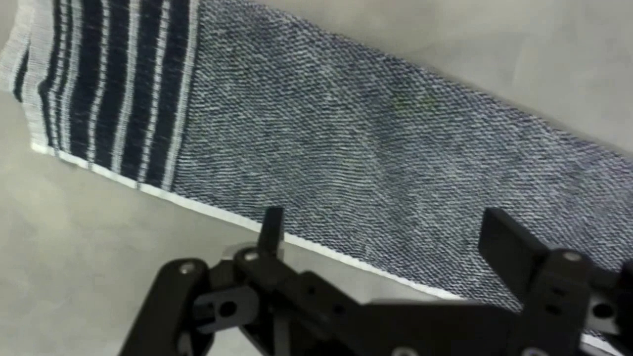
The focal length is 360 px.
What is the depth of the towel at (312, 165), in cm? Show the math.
True size ≈ 15.6 cm
Edge pixels: (288, 233), (356, 43)
Size in pixels = √((356 − 288)² + (233 − 43)²) = 202 px
Depth = focal length × true size ÷ size in pixels = 360 × 15.6 ÷ 202 = 27.8 cm
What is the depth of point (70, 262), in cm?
33.3
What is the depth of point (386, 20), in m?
0.238
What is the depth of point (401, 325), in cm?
8.3
